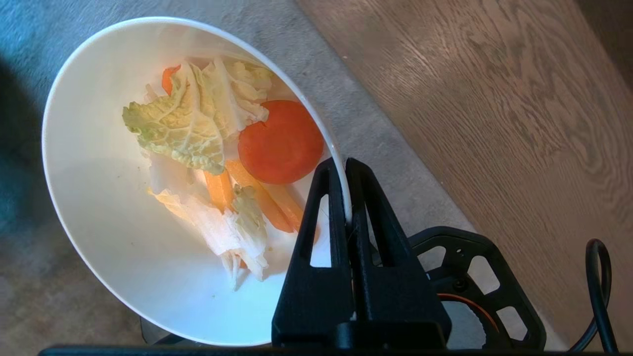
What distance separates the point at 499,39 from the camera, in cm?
Close to 67.2 cm.
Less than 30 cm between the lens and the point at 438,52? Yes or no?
no
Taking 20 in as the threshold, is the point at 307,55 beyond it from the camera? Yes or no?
yes
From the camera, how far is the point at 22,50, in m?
I'd say 0.721 m.
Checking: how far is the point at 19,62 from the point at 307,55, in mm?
Estimated: 673 mm.
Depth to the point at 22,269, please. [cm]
About 89.6 cm.
